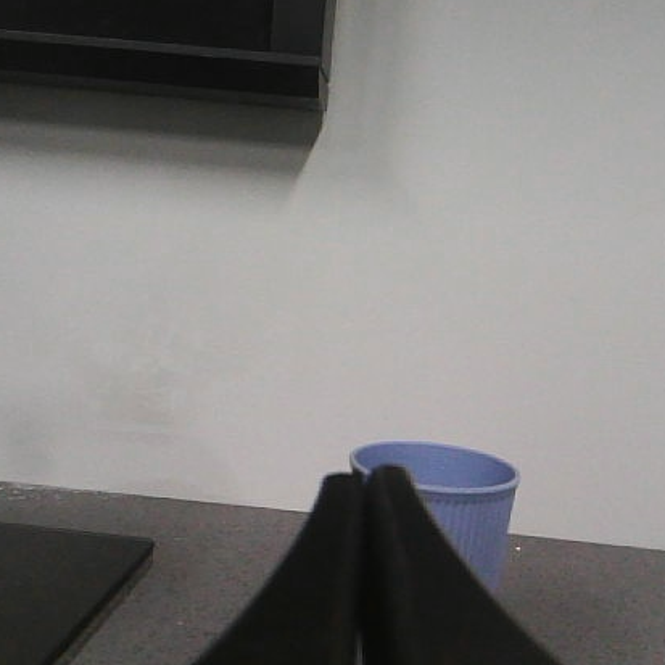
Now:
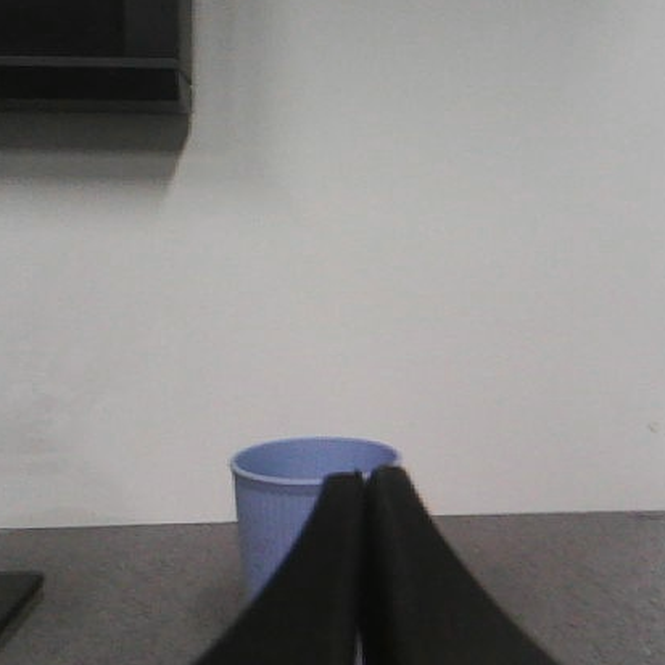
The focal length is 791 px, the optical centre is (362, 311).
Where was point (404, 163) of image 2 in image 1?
[538, 176]
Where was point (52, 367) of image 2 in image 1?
[174, 345]
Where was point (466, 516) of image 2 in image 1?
[566, 541]
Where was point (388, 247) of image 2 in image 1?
[512, 259]
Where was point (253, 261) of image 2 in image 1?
[375, 261]
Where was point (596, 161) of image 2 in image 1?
out of view
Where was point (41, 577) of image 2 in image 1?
[151, 545]
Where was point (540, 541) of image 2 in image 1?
[641, 577]
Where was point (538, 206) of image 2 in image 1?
out of view
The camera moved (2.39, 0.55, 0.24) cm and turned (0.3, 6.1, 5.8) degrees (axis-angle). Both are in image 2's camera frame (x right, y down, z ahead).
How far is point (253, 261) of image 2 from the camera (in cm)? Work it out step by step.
Match in image 1: (375, 261)
Lens distortion: small
Without the rotation = (375, 261) rotated by (-0.3, -6.1, -5.8) degrees = (286, 268)
Disparity in x = 286 - 253 = 33 px
Pixels from centre = 286 - 362 = -76 px
Depth = (focal length * move right - pixels from centre * move ahead) / disparity = (791 * 2.39 - (-76) * 0.24) / 33 = (1890.49 - (-18.24)) / 33 = 1908.73 / 33 = 57.8 cm
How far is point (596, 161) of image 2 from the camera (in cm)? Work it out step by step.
Match in image 1: out of view, so can't triangulate
Depth: about 59.0 cm
